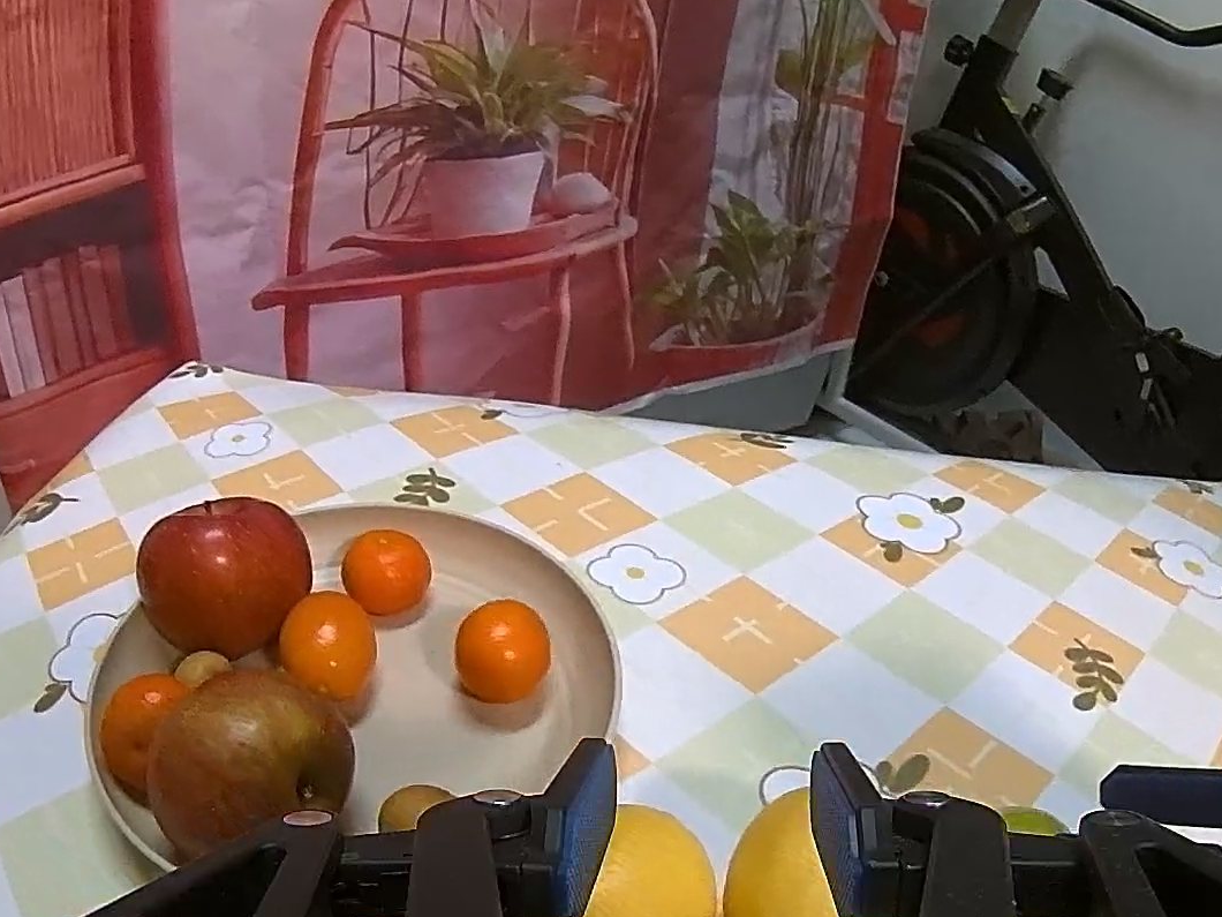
[request] Judging by the image, how wide do you think the orange at <505, 654> is?
[reply] 3.4 centimetres
[request] Estimate how far from the lens the red apple at <223, 571> is.
[reply] 26.9 centimetres
[request] camera to the beige plate distance pls
[reply] 29.2 centimetres
[request] Identify whichever of the orange at <505, 654> and the exercise bike lies farther from the camera.
[reply] the exercise bike
